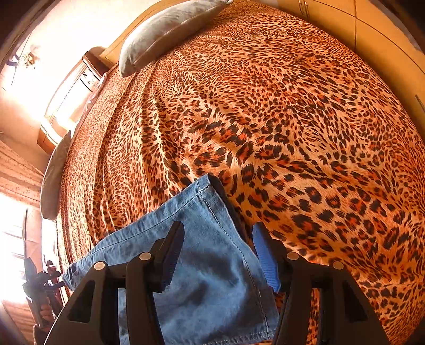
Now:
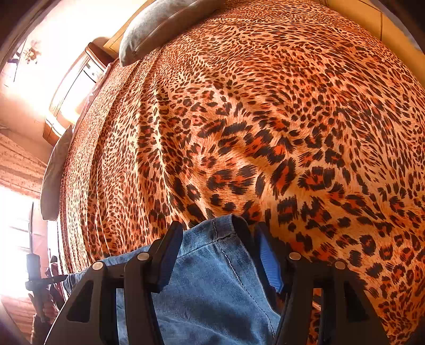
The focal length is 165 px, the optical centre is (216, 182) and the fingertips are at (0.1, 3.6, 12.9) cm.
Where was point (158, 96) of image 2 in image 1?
[156, 105]
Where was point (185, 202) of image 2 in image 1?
[179, 176]
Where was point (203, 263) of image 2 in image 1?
[192, 215]
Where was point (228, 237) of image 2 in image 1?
[207, 188]
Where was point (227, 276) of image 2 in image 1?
[209, 222]
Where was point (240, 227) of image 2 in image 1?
[215, 183]
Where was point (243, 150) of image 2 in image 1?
[219, 139]
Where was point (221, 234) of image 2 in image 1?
[202, 187]
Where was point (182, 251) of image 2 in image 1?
[176, 208]
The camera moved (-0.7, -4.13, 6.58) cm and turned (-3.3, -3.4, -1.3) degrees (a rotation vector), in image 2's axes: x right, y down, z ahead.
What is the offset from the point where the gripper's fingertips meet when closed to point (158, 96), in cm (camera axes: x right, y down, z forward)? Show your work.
Same point in image 1: (156, 105)
Lens distortion: too large to triangulate
Estimated depth ≈ 23.1 cm
Right of the camera ≈ -9.6 cm
Down from the camera ≈ -14.0 cm
Offset = (right, down, depth) - fingertips = (-9.6, -14.0, 23.1) - (0.1, 3.6, 12.9) = (-9.7, -17.6, 10.2) cm
Between the fingers? no
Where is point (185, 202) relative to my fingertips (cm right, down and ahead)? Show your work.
Same point in image 1: (179, 176)
Lens distortion: small
Without the rotation = (179, 176) rotated by (3.3, 3.4, 1.3) degrees = (189, 166)
Disparity in y = 166 - 202 = -36 px
Pixels from centre = 166 - 182 = -16 px
Depth = (focal length × move down - pixels from centre × move ahead) / disparity = (165 × (-4.13) - (-16) × 6.58) / (-36) = (-681.45 - (-105.28)) / (-36) = -576.17 / (-36) = 16.0 cm
Right of the camera = (x - centre x) × depth / focal length = (185 - 216) × 16.0 / 165 = -3.0 cm
Down from the camera = (y - centre y) × depth / focal length = (202 - 182) × 16.0 / 165 = 1.9 cm
Offset = (right, down, depth) - fingertips = (-3.0, 1.9, 16.0) - (0.1, 3.6, 12.9) = (-3.1, -1.7, 3.1) cm
Between the fingers? no
